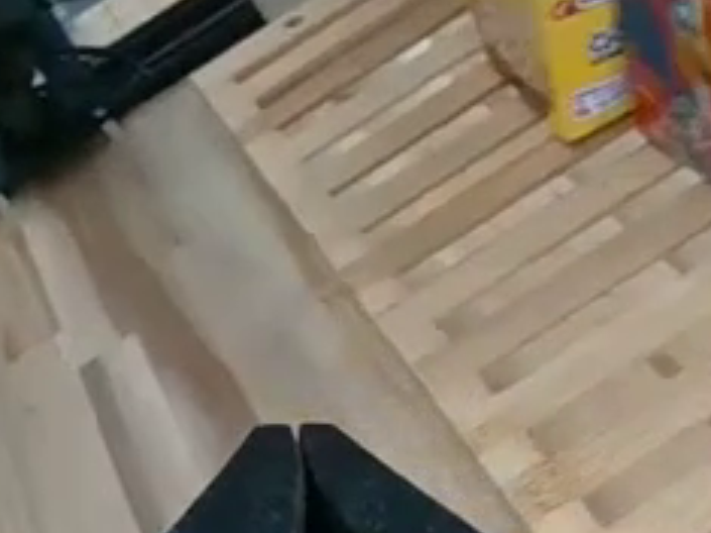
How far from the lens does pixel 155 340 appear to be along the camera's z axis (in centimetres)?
60.9

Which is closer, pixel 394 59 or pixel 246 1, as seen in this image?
pixel 394 59

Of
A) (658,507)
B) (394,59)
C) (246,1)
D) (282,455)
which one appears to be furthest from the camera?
(246,1)

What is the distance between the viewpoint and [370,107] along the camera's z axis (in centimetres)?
41.9

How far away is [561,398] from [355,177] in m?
0.132

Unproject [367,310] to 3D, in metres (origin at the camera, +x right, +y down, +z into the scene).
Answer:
(0.003, 0.016, 0.350)

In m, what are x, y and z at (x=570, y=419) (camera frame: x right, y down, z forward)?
(0.062, 0.045, 0.302)

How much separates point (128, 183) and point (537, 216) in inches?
17.08

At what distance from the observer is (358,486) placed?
0.289ft

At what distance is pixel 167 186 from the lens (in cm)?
70.2

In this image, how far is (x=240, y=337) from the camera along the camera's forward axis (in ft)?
1.931

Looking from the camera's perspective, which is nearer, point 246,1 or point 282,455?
point 282,455

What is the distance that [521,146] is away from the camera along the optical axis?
379mm

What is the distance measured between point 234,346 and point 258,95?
7.36 inches

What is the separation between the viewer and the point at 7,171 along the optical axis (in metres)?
0.744

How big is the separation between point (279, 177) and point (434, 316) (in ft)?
0.345

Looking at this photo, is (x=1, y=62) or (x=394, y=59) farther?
(x=1, y=62)

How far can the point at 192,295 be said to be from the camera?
624 millimetres

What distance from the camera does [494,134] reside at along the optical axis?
386mm

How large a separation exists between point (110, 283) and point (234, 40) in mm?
244

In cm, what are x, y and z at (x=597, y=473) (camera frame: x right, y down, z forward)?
(6.7, 5.9, 28.8)

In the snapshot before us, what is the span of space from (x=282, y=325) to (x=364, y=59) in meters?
0.196

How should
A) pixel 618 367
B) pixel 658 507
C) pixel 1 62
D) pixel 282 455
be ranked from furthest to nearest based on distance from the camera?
pixel 1 62 > pixel 618 367 > pixel 658 507 > pixel 282 455
